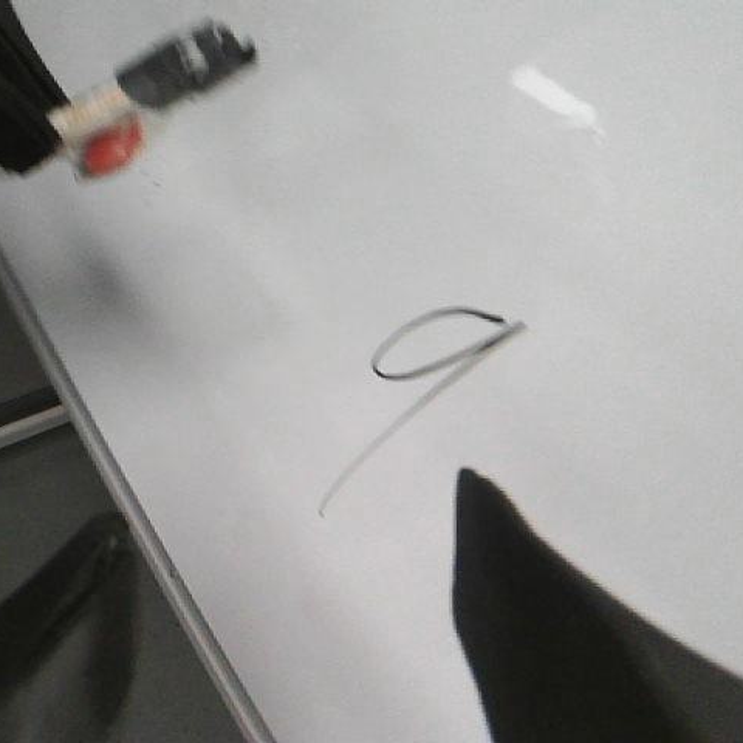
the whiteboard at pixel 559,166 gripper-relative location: 115 millimetres to the right, then 30 millimetres up, then 245 millimetres forward.
